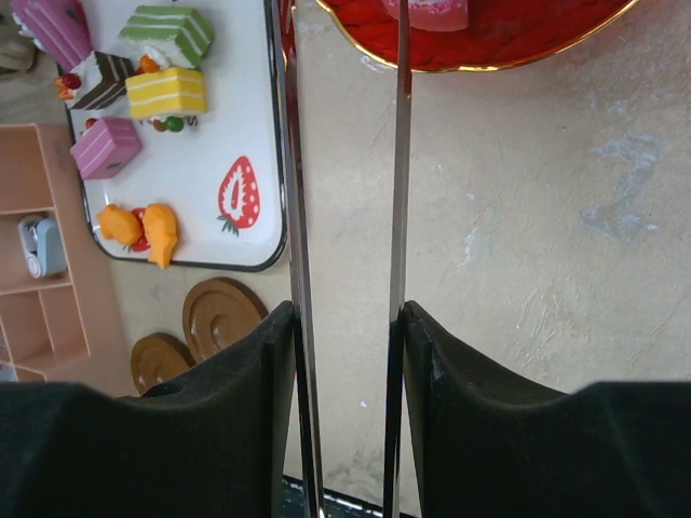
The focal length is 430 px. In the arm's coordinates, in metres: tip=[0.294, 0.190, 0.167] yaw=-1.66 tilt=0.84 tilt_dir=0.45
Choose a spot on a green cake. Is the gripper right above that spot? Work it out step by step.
Green cake: pixel (176, 35)
Going straight down, the gripper lands at: (465, 247)
Offset right in the image ≈ -0.201 m
Offset up in the image ≈ 0.147 m
Image right, in the arm's axes = (cos(yaw), sin(yaw)) = (cos(-1.66), sin(-1.66)) = (-0.089, -0.996)
Image up, in the arm's axes = (-sin(yaw), cos(yaw)) = (0.996, -0.089)
Move = offset right × image right + offset up × image up = -0.201 × (-0.089, -0.996) + 0.147 × (0.996, -0.089) = (0.164, 0.187) m
Goal = tip + move = (0.294, 0.190) + (0.164, 0.187) = (0.458, 0.377) m
Distance to move = √(0.164² + 0.187²) = 0.249 m
Lined up (within 0.02 m)? 0.249 ≥ 0.02, so no
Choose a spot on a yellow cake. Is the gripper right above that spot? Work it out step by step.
Yellow cake: pixel (174, 91)
Going straight down, the gripper lands at: (465, 247)
Offset right in the image ≈ -0.223 m
Offset up in the image ≈ 0.113 m
Image right, in the arm's axes = (cos(yaw), sin(yaw)) = (cos(-1.66), sin(-1.66)) = (-0.089, -0.996)
Image up, in the arm's axes = (-sin(yaw), cos(yaw)) = (0.996, -0.089)
Move = offset right × image right + offset up × image up = -0.223 × (-0.089, -0.996) + 0.113 × (0.996, -0.089) = (0.132, 0.212) m
Goal = tip + move = (0.294, 0.190) + (0.132, 0.212) = (0.426, 0.402) m
Distance to move = √(0.132² + 0.212²) = 0.250 m
Lined up (within 0.02 m)? 0.250 ≥ 0.02, so no
